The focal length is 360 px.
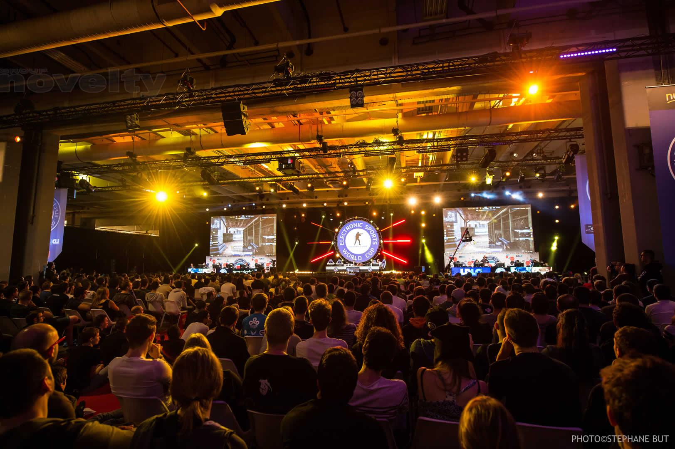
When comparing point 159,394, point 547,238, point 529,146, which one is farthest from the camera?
point 547,238

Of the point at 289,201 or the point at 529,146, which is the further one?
the point at 289,201

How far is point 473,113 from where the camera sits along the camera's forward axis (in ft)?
31.6

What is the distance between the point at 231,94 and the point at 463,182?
1259 cm

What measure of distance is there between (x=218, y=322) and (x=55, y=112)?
7.72 m

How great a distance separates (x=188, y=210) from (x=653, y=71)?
2259 cm

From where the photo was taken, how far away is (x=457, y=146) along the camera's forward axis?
10.8 meters

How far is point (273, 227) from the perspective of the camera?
22.4m

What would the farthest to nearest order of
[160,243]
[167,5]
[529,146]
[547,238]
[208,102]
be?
1. [160,243]
2. [547,238]
3. [529,146]
4. [208,102]
5. [167,5]

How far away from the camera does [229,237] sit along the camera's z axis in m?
22.3

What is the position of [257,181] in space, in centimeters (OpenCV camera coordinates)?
(-333, -179, 1500)

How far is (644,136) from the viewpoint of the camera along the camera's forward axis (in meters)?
7.00

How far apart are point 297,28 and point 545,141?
9734 mm

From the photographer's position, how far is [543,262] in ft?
60.8

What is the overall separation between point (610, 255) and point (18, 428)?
30.1 ft

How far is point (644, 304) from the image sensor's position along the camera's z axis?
534 centimetres

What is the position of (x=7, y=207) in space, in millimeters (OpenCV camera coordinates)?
(-8447, -442, 9258)

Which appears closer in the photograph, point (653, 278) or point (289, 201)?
point (653, 278)

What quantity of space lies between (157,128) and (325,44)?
17.0ft

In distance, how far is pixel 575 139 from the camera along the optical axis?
13.3m

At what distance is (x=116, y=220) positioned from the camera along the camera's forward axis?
24500mm

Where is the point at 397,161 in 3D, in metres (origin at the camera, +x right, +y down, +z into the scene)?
(2.14, -2.24, 12.91)
